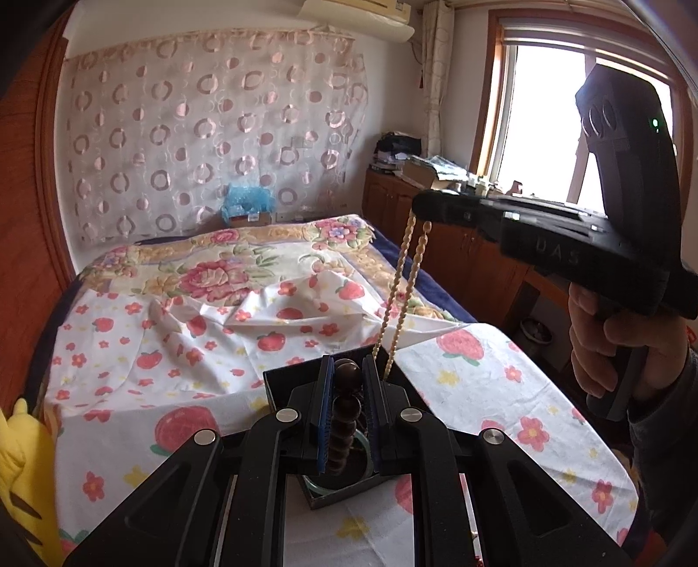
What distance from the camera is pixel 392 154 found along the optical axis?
6.125 ft

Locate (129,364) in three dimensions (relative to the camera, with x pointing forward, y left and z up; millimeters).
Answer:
(505, 567, -175)

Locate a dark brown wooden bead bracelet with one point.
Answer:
(344, 410)

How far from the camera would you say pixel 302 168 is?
181.8 centimetres

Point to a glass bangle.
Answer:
(369, 466)

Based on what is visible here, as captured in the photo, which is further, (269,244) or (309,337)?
(269,244)

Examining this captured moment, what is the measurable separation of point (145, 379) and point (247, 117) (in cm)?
172.0

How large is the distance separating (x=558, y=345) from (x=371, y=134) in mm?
2056

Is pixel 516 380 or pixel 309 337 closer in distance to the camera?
pixel 516 380

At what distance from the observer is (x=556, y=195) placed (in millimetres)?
1272

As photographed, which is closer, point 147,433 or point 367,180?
point 147,433

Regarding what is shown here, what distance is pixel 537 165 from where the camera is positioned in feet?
4.361

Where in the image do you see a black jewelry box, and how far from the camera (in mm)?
(283, 384), 243 mm

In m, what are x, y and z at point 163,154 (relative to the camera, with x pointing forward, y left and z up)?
(1.268, 1.222, 0.939)

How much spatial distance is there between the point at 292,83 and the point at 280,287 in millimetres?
1539

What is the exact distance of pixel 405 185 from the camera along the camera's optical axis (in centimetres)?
175.0

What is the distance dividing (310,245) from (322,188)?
96.8 centimetres

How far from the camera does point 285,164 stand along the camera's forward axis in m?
1.759

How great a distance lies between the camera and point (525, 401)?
0.294m

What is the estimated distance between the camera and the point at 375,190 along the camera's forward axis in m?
2.053

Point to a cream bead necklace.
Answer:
[408, 295]
